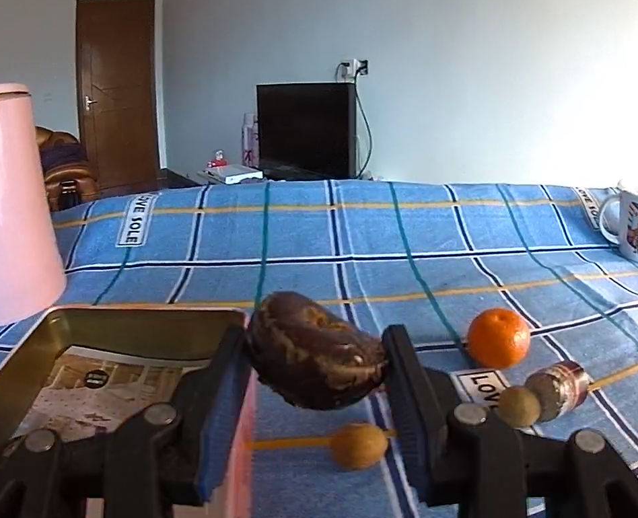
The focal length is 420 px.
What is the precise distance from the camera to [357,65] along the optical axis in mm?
1718

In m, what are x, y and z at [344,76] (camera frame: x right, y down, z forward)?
(0.122, -0.841, 1.767)

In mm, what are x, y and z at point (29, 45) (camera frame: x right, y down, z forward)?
(-2819, -2016, 2848)

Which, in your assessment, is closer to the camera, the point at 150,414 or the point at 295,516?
the point at 150,414

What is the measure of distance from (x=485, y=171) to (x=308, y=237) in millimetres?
1169

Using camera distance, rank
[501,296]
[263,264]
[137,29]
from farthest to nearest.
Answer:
[137,29], [263,264], [501,296]

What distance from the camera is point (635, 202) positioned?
402mm

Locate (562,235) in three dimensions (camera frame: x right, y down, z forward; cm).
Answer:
(32.1, -2.7, 47.5)

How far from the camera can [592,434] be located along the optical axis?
0.066m

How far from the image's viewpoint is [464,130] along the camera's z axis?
1.418m

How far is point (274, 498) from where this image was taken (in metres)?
0.178

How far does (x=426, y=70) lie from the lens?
1.464 metres

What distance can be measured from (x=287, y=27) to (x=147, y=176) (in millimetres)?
2775

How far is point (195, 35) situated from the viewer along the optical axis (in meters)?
3.056

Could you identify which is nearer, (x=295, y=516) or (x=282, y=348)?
(x=282, y=348)

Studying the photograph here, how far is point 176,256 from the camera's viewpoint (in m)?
0.425

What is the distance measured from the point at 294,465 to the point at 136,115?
4.498 metres

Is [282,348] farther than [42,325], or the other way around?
[42,325]

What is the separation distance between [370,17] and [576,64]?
95.6cm

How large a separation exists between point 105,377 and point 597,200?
0.648 metres

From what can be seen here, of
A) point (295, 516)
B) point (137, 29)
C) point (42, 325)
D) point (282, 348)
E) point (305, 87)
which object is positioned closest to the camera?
point (282, 348)

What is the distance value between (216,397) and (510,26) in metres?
1.492

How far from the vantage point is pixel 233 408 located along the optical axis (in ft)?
0.309
